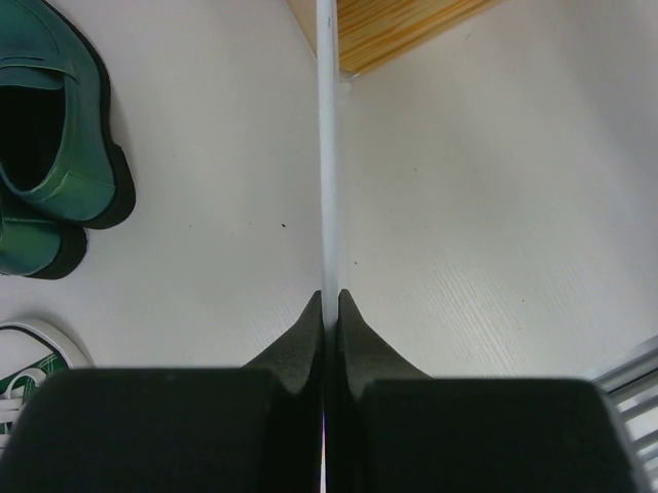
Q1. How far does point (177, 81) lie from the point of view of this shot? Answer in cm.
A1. 45.5 cm

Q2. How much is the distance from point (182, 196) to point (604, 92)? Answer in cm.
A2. 47.6 cm

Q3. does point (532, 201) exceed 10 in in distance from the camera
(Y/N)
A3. Y

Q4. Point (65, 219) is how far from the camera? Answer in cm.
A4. 39.3 cm

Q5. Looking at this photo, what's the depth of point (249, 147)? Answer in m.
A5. 0.446 m

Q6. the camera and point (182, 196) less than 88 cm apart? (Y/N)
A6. Y

